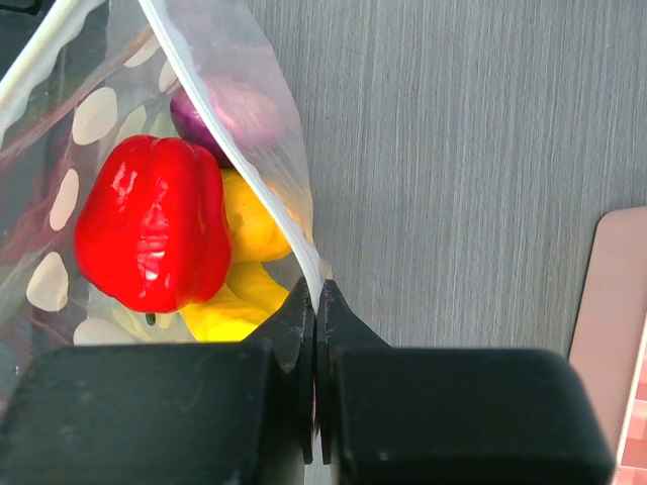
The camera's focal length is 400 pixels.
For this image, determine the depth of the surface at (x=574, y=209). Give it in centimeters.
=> 40.2 centimeters
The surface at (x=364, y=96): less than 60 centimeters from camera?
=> yes
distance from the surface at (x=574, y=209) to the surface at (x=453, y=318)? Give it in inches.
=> 6.7 inches
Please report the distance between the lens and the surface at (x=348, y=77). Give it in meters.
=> 0.364 meters
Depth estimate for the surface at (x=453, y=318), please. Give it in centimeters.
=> 38.6 centimeters
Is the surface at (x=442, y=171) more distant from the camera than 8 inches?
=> yes
